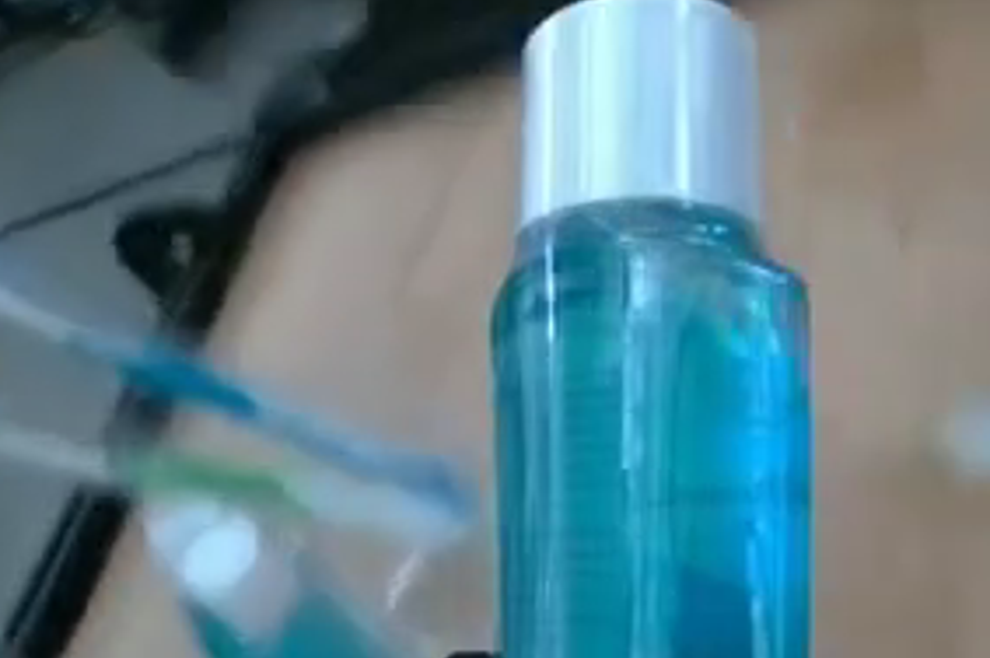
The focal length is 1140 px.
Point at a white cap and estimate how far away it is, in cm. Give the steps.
Pixel: (638, 92)
Opposite edges: (522, 106), (757, 106)
Apparent size = 757 − 522 = 235 px
Actual size ≈ 2.0 cm
Depth = focal length × actual size ÷ apparent size = 1140 × 2.0 ÷ 235 = 9.7 cm
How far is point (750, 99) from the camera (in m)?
0.099
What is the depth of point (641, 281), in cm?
8.8
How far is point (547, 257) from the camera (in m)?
0.092
